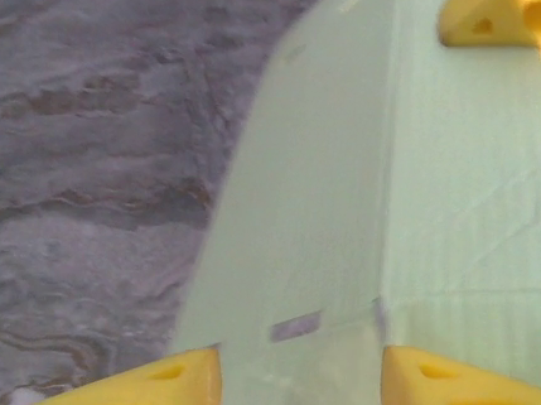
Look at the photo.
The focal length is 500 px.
Before grasping, in my camera's picture, do I need to go up or down to point straight at the card seen at (387, 202)?
Answer: up
how far do I still have to push forward to be even with the card seen at (387, 202)
Give it in cm. A rough figure will do.
Answer: 3 cm
how far left or right do the fingers have to go to be in line with the card seen at (387, 202)
Give it in cm. A rough figure will do.
Answer: 2 cm to the right
